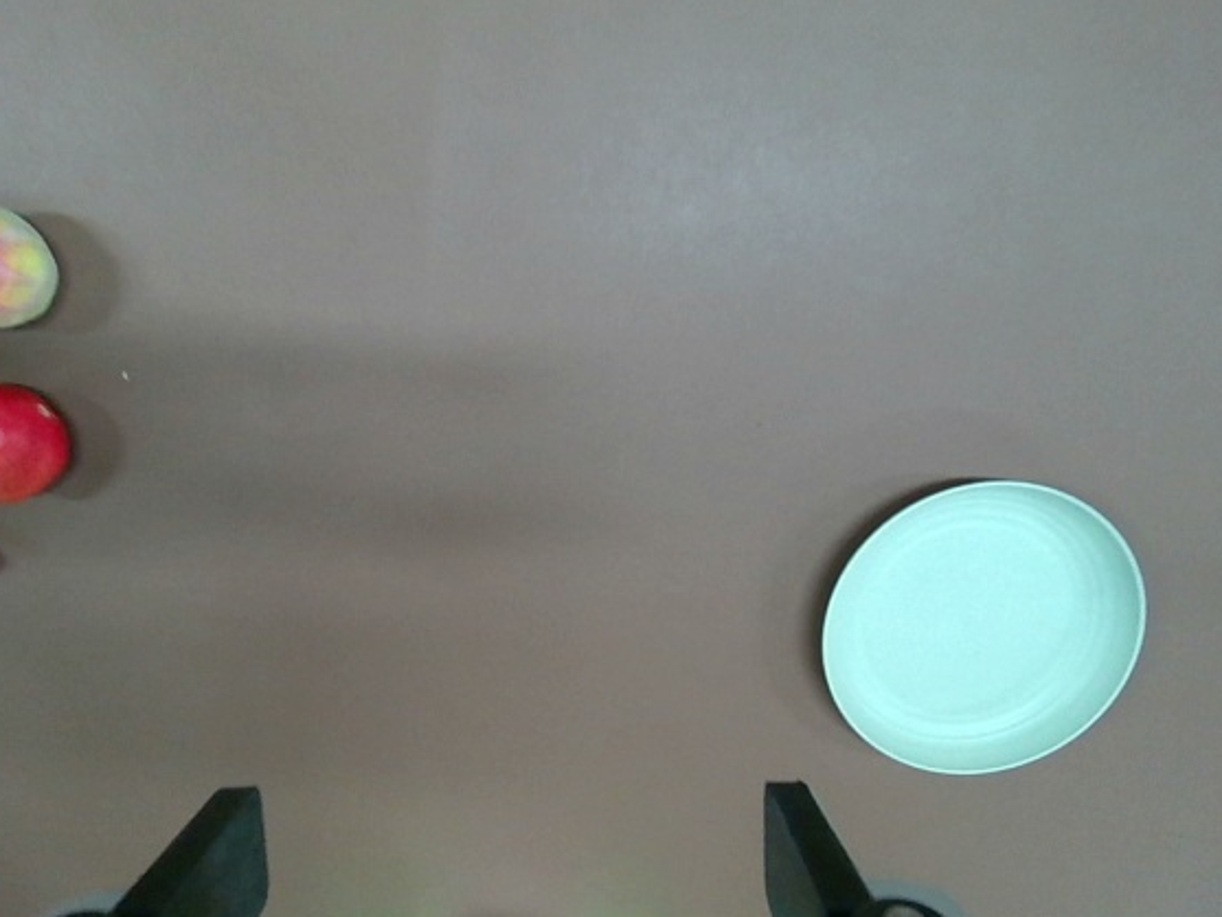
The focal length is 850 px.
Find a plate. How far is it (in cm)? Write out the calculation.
Location: (988, 617)
Edges: (823, 627), (1144, 627)
Size in the image = 1144 - 823 = 321 px
True size: about 22.9 cm
Depth = focal length * true size / size in the image = 850 * 22.9 / 321 = 60.6 cm
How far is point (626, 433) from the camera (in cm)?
58.8
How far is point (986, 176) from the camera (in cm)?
53.4
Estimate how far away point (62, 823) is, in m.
0.691
